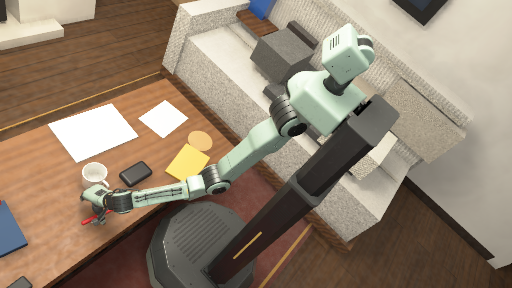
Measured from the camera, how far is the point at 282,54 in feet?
7.362

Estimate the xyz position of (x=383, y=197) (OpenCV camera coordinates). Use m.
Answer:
(0.825, 0.346, 2.226)

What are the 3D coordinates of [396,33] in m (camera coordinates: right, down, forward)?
(1.093, -0.860, 2.678)

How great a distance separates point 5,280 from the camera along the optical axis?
1181 mm

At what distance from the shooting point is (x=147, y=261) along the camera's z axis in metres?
1.777

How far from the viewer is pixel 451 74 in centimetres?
257.8

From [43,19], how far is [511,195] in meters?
3.756

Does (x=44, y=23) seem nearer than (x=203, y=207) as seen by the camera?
No

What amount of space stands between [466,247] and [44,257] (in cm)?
322.4

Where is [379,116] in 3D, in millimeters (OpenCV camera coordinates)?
(344, -77, 958)

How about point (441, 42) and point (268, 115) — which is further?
point (441, 42)

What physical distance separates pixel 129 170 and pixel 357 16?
185.0 cm

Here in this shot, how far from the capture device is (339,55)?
843 millimetres

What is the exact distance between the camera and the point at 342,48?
0.835m

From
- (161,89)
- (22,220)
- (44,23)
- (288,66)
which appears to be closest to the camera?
(22,220)

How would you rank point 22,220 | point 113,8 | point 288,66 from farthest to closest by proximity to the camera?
1. point 113,8
2. point 288,66
3. point 22,220

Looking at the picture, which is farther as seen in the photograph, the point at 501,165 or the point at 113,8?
the point at 113,8

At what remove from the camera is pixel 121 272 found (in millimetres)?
1746

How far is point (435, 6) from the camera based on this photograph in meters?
2.399

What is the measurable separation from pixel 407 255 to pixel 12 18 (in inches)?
131.68

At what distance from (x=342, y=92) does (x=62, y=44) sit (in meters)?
2.311

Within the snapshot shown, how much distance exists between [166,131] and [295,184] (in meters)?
1.002

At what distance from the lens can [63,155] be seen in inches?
60.21
